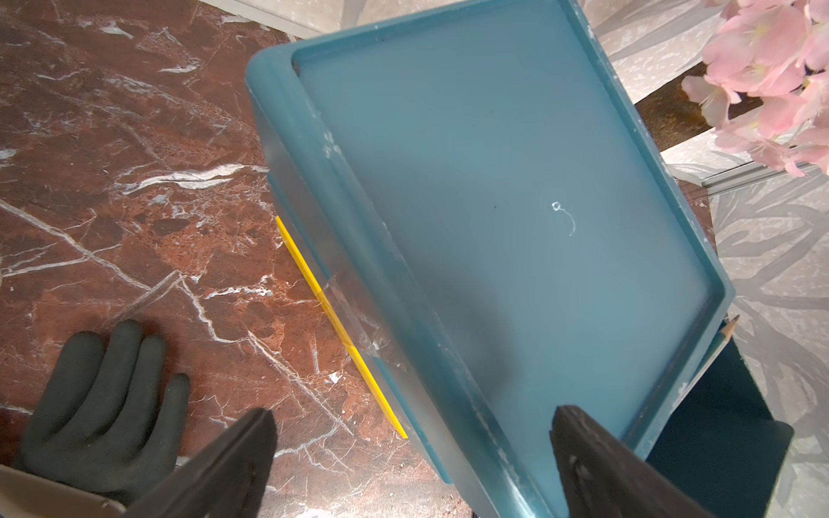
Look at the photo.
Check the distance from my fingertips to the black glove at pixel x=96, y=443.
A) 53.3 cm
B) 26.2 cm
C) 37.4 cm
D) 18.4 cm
B)
